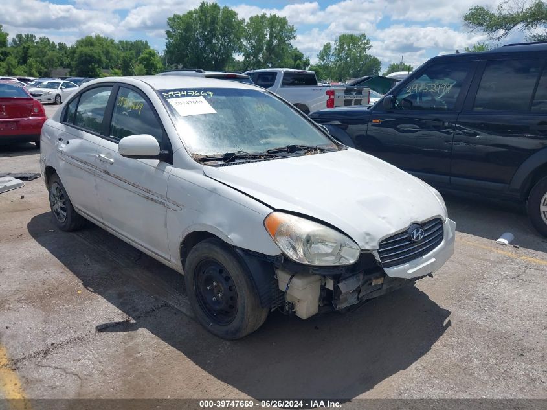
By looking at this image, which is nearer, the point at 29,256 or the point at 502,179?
the point at 29,256

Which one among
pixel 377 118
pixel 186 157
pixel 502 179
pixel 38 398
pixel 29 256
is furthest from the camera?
pixel 377 118

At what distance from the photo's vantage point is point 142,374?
2943 mm

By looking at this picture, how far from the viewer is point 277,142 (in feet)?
13.1

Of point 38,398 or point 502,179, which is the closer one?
point 38,398

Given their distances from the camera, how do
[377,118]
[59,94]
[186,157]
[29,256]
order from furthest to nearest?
[59,94] → [377,118] → [29,256] → [186,157]

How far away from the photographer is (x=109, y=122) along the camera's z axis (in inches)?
171

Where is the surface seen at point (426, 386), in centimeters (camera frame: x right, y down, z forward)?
(93, 110, 283)

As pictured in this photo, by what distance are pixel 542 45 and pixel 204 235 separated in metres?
4.68

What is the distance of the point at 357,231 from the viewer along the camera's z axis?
2889 millimetres

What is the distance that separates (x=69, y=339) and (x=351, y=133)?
16.4 feet

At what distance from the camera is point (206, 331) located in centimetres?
341

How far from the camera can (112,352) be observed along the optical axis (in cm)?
316

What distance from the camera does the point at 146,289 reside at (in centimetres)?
405

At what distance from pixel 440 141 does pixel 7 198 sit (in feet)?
20.2

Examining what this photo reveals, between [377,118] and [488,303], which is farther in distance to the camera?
[377,118]

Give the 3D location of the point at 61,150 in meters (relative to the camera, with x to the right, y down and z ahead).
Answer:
(-2.26, -0.58, 4.95)

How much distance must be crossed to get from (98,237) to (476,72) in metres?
4.94

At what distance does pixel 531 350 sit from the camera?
10.5ft

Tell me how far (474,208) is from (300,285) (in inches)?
177

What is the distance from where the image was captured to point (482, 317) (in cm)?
363

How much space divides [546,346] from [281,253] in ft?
6.67

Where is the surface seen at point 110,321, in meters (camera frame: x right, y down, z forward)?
(-1.24, 0.89, 3.54)
